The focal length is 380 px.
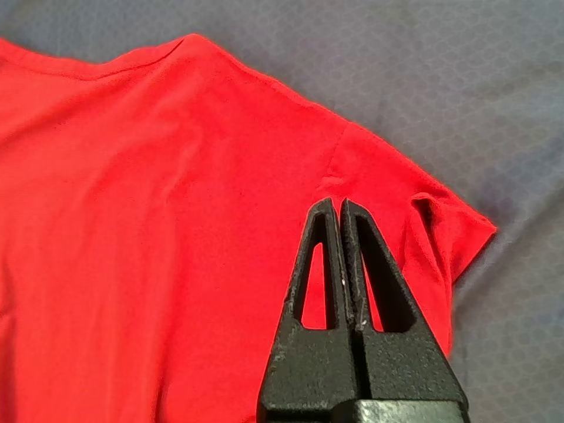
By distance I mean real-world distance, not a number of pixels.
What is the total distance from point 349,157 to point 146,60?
0.171m

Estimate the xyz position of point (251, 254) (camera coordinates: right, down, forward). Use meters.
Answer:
(-0.020, 0.028, 0.250)

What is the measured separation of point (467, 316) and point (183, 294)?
180 mm

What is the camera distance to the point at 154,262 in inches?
10.76

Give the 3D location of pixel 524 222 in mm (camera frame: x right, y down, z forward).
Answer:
(129, 6, 193)

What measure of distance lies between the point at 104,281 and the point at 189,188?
0.098 m

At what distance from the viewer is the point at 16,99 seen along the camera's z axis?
0.335m

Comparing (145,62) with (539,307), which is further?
(145,62)

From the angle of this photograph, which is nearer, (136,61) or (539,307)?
(539,307)

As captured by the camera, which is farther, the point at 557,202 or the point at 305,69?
the point at 305,69

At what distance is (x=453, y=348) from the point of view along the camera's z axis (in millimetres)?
206

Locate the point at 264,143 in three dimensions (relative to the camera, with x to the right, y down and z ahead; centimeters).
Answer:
(-1.1, -4.5, 25.2)

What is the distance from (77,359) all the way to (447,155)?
0.975ft

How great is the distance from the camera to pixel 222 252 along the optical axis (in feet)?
0.841

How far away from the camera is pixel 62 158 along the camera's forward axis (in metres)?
0.311

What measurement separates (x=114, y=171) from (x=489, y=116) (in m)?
0.257

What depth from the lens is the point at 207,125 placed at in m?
0.265

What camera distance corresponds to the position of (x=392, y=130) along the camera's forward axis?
8.91 inches

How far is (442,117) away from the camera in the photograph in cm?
21.6

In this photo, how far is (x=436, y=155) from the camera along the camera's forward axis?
0.216m

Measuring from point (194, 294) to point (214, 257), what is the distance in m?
0.028
